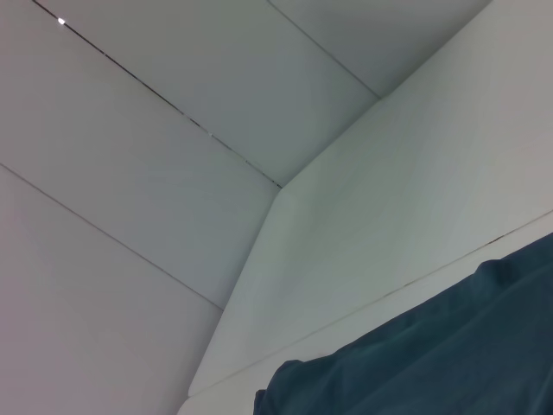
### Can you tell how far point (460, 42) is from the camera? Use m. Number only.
0.925

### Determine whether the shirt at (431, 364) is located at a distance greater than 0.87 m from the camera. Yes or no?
no

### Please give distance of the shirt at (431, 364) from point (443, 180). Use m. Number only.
0.268

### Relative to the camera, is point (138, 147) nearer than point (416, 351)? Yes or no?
no

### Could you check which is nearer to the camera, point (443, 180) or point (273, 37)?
point (443, 180)

